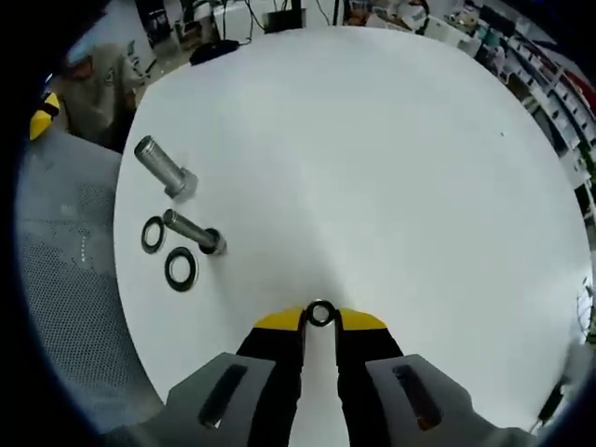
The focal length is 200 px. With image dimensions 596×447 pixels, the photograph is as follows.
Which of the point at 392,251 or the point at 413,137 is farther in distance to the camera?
the point at 413,137

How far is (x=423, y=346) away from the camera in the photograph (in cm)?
11.5

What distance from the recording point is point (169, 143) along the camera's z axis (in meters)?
0.180

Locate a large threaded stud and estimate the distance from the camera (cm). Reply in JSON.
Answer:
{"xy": [160, 164], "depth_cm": 11.1}

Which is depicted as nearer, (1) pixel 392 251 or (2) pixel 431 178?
(1) pixel 392 251

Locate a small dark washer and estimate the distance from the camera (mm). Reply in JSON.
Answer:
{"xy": [320, 313], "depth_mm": 124}

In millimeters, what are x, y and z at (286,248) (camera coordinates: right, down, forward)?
(-17, 17, 141)

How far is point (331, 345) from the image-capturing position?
11.9cm

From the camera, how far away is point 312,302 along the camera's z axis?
126mm

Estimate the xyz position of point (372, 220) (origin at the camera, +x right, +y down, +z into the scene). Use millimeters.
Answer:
(49, -3, 149)

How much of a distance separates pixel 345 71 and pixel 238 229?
0.266 metres

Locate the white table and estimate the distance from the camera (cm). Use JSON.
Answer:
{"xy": [373, 140], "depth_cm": 17.6}

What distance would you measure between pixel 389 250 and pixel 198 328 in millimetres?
160

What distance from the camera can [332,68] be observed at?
8.90 inches

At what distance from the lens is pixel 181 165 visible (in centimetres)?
16.7

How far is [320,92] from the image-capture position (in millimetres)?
201

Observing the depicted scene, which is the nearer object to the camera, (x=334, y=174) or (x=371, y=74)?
(x=334, y=174)

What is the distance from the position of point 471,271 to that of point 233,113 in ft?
0.986

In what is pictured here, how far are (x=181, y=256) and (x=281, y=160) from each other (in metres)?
0.120

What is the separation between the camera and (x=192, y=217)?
14.8cm

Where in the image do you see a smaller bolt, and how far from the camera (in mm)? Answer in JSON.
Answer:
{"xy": [193, 231], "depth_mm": 101}

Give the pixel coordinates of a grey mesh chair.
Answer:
(65, 279)
